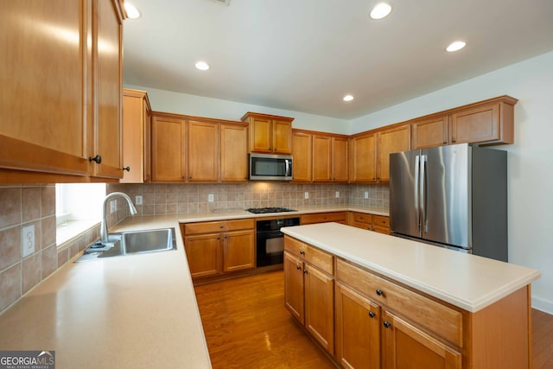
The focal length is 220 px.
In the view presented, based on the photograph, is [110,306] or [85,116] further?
[110,306]

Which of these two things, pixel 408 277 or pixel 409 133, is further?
pixel 409 133

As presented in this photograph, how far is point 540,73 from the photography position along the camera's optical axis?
2314 millimetres

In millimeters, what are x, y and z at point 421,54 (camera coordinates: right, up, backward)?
(1463, 1319, -2242)

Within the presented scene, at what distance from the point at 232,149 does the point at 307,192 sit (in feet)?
5.57

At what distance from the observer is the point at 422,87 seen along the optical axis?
3.04 meters

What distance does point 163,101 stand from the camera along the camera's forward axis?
3158mm

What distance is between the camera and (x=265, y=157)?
11.1 feet

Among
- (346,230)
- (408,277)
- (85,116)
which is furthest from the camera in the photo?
(346,230)

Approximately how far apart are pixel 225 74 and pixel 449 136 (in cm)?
284

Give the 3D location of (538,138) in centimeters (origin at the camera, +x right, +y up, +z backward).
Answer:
(274, 48, -232)

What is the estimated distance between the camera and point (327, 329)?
1.57m

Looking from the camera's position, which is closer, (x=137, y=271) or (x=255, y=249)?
(x=137, y=271)

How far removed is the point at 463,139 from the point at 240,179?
2.86 metres

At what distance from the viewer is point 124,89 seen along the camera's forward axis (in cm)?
225

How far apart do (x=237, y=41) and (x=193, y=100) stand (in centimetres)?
155

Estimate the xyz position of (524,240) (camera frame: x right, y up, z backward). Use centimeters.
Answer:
(271, -61, -242)

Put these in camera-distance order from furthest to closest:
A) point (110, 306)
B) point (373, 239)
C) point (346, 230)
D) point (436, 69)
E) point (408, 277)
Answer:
point (436, 69) > point (346, 230) > point (373, 239) > point (408, 277) > point (110, 306)

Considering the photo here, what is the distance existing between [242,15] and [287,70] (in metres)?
0.94

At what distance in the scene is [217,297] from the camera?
2588mm

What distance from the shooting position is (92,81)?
0.77 metres

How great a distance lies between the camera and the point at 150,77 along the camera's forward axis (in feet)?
9.05

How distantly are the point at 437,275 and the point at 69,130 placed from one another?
148 cm
